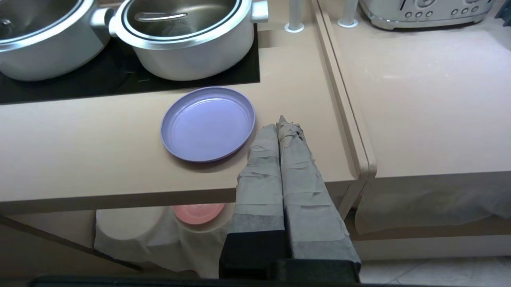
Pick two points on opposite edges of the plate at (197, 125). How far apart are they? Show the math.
Actual span ≈ 19.5 cm
Edge pixels: (161, 132), (255, 116)
Span in the image = sqrt((255 - 161)^2 + (132 - 116)^2) = 95 px
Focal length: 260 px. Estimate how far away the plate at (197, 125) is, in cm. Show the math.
Distance = focal length * actual span / span in the image = 260 * 19.5 / 95 = 53.4 cm
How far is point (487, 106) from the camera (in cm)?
51.5
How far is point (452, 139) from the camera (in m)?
0.479
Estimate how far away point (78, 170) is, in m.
0.516
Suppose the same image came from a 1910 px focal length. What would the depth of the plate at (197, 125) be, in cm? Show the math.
Distance = focal length * actual span / span in the image = 1910 * 19.5 / 95 = 392.1 cm
